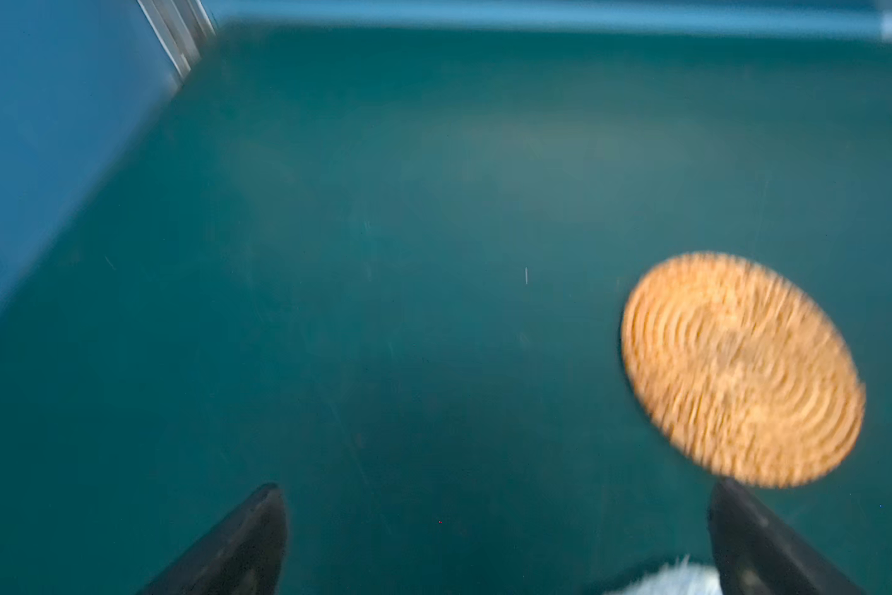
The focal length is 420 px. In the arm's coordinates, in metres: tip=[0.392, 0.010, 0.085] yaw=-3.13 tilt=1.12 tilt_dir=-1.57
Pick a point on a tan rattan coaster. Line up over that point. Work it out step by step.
Tan rattan coaster: at (740, 367)
Going straight down, the gripper lands at: (487, 541)
Error right in the image ≈ 0.114 m
Error up in the image ≈ 0.060 m
Image right, in the arm's axes = (cos(yaw), sin(yaw)) = (cos(-3.13), sin(-3.13)) = (-1.000, -0.012)
Image up, in the arm's axes = (-sin(yaw), cos(yaw)) = (0.012, -1.000)
Move = error right · image right + error up · image up = 0.114 · (-1.000, -0.012) + 0.060 · (0.012, -1.000) = (-0.113, -0.061) m
Target = tip + move = (0.392, 0.010) + (-0.113, -0.061) = (0.279, -0.051) m
Length of the move = √((-0.113)² + (-0.061)²) = 0.128 m
Lined up before moving (within 0.02 m)? 0.128 ≥ 0.02, so no
